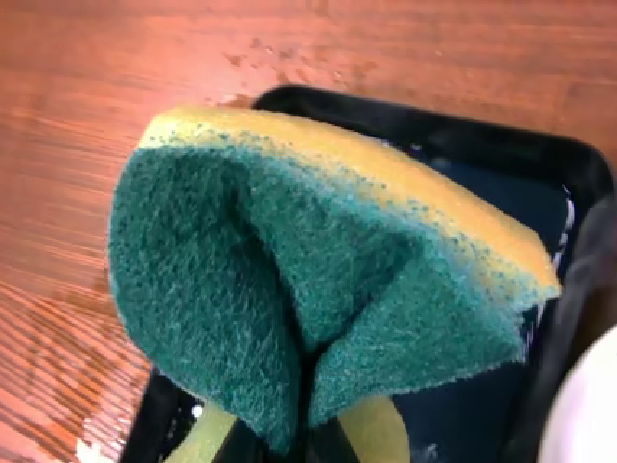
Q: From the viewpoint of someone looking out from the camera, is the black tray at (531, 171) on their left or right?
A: right
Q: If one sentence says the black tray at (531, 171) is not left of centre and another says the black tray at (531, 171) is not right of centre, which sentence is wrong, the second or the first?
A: the second
